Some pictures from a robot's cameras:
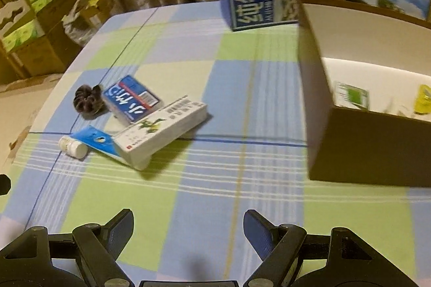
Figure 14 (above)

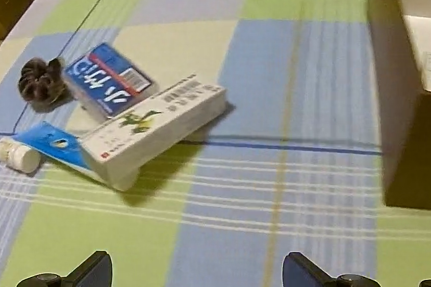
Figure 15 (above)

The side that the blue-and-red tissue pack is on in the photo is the left.
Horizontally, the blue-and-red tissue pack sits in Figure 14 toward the left.
